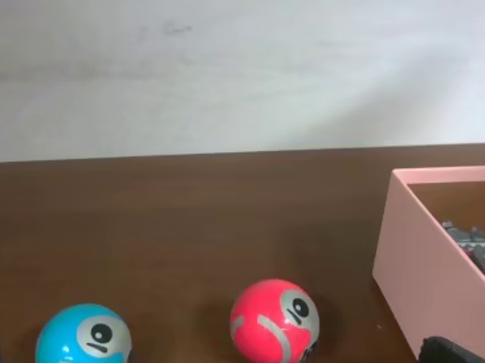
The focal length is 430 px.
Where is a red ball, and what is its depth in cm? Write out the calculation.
Pixel: (274, 321)
Opposite edges: (231, 323), (318, 323)
Size in the image = 318 − 231 = 87 px
Physical size ≈ 5.6 cm
Distance = focal length × physical size / size in the image = 430 × 5.6 / 87 = 27.7 cm
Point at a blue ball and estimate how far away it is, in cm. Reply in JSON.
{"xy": [84, 349], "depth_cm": 25.0}
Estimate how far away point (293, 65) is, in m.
0.564
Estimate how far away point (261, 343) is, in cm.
27.1
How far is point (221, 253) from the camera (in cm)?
41.8
